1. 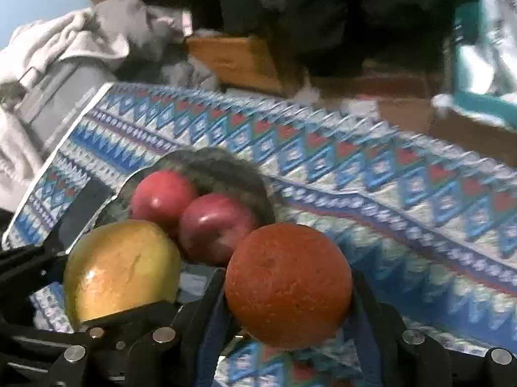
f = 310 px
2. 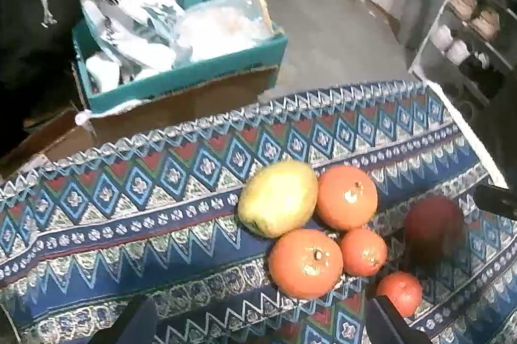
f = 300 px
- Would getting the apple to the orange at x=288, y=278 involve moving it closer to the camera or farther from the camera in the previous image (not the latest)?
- closer
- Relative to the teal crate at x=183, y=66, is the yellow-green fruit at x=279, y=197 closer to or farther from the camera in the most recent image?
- closer
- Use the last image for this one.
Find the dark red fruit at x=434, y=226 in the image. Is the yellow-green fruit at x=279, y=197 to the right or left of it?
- left
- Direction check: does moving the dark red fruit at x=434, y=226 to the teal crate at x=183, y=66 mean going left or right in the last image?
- left
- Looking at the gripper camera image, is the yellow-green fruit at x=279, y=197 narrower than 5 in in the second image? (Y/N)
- Y
